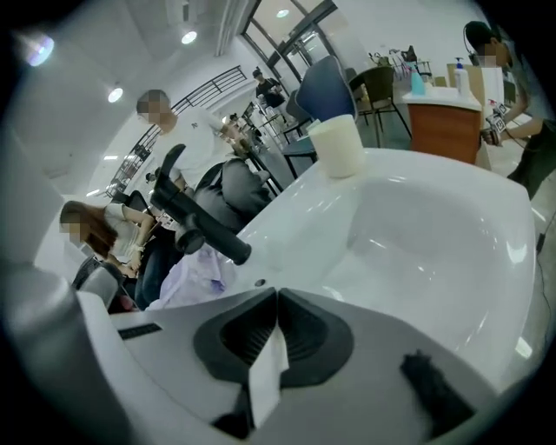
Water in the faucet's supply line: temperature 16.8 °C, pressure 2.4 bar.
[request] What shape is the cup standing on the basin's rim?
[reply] Roughly cylindrical
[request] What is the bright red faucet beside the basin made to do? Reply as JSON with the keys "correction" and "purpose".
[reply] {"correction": "the faucet is black, not bright red", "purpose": "to run water into the basin"}
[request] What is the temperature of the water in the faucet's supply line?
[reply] 16.8 °C
[request] Compute the norm of the vector from the cream cup at 336,145 to the spot at pixel 266,173. (in cm) Use a full sentence.
[reply] Taking depth into account, the cream cup at 336,145 and the spot at pixel 266,173 are 51.8 centimeters apart.
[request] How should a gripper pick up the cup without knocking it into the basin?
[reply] Grip its sides gently and lift straight up
